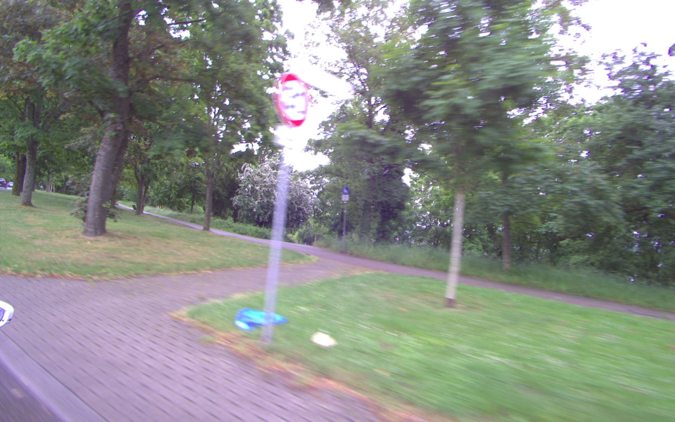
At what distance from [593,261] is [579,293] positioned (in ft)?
34.9

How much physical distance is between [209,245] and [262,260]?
2819 millimetres

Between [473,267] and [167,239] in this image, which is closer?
[167,239]

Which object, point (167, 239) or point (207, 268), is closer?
point (207, 268)

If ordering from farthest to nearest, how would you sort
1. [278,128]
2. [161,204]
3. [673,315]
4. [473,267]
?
[161,204] → [473,267] → [673,315] → [278,128]

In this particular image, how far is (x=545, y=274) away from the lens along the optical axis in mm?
12934

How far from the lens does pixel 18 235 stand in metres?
8.68

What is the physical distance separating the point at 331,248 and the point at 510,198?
9246 mm

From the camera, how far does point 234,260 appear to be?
10.1 metres

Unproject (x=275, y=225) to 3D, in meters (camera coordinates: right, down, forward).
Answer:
(-6.66, 0.52, 36.10)

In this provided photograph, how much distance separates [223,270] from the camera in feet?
28.2

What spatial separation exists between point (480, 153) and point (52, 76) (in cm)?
958

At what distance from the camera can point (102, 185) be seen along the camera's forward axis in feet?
28.9

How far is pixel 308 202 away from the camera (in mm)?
30236

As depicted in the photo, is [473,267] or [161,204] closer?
[473,267]

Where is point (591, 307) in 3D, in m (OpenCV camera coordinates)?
(6.47, 2.16, 8.90)

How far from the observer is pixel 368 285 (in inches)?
316

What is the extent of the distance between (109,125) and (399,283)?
806 cm

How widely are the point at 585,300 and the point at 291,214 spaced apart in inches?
882

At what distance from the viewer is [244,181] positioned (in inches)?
1133

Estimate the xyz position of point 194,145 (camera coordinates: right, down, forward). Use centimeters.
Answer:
(-393, -196, 943)

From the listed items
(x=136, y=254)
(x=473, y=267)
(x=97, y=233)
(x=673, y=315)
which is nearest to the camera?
(x=136, y=254)

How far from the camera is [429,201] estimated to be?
34.8 meters
